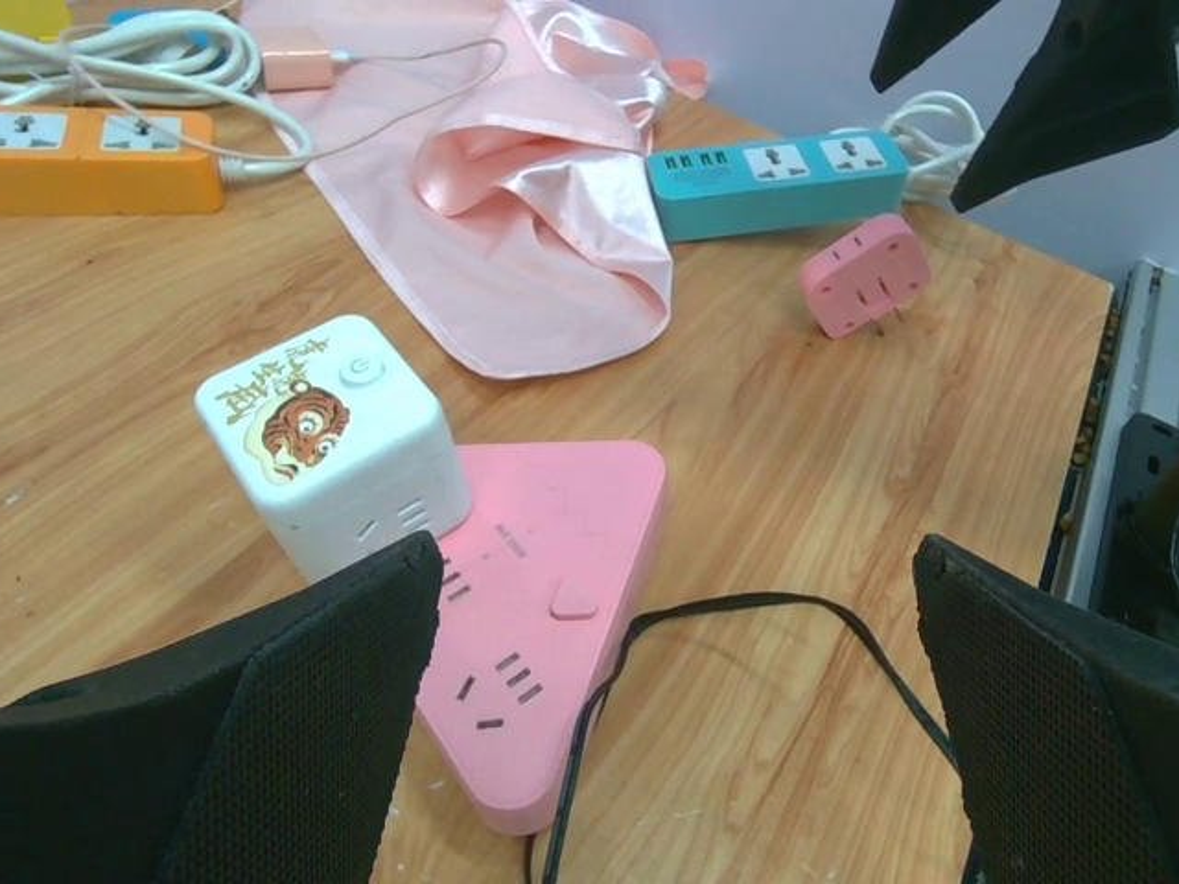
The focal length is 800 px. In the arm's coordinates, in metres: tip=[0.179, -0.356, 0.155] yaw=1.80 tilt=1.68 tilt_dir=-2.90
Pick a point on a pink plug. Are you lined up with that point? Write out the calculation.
Pink plug: pixel (866, 271)
Spot straight below the gripper: (591, 834)
Gap right in the picture: about 0.113 m
Gap up in the picture: about 0.272 m
Picture right, in the arm's axes = (cos(yaw), sin(yaw)) = (cos(1.80), sin(1.80)) = (-0.227, 0.974)
Picture up, in the arm's axes = (-sin(yaw), cos(yaw)) = (-0.974, -0.227)
Move = gap right * picture right + gap up * picture up = 0.113 * (-0.227, 0.974) + 0.272 * (-0.974, -0.227) = (-0.291, 0.048) m
New position = tip + move = (0.179, -0.356) + (-0.291, 0.048) = (-0.112, -0.308) m
Length of the move = sqrt((-0.291)^2 + 0.048^2) = 0.295 m
Lined up (within 0.02 m)? 0.295 >= 0.02, so no
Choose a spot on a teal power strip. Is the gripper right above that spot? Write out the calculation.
Teal power strip: pixel (822, 179)
Spot straight below the gripper: (591, 834)
Gap right in the picture: about 0.098 m
Gap up in the picture: about 0.361 m
Picture right, in the arm's axes = (cos(yaw), sin(yaw)) = (cos(1.80), sin(1.80)) = (-0.227, 0.974)
Picture up, in the arm's axes = (-sin(yaw), cos(yaw)) = (-0.974, -0.227)
Move = gap right * picture right + gap up * picture up = 0.098 * (-0.227, 0.974) + 0.361 * (-0.974, -0.227) = (-0.374, 0.014) m
New position = tip + move = (0.179, -0.356) + (-0.374, 0.014) = (-0.195, -0.342) m
Length of the move = sqrt((-0.374)^2 + 0.014^2) = 0.374 m
Lined up (within 0.02 m)? 0.374 >= 0.02, so no
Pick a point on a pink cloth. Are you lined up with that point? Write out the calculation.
Pink cloth: pixel (492, 197)
Spot straight below the gripper: (591, 834)
Gap right in the picture: about -0.090 m
Gap up in the picture: about 0.326 m
Picture right, in the arm's axes = (cos(yaw), sin(yaw)) = (cos(1.80), sin(1.80)) = (-0.227, 0.974)
Picture up, in the arm's axes = (-sin(yaw), cos(yaw)) = (-0.974, -0.227)
Move = gap right * picture right + gap up * picture up = -0.090 * (-0.227, 0.974) + 0.326 * (-0.974, -0.227) = (-0.297, -0.162) m
New position = tip + move = (0.179, -0.356) + (-0.297, -0.162) = (-0.118, -0.518) m
Length of the move = sqrt((-0.297)^2 + (-0.162)^2) = 0.338 m
Lined up (within 0.02 m)? 0.338 >= 0.02, so no
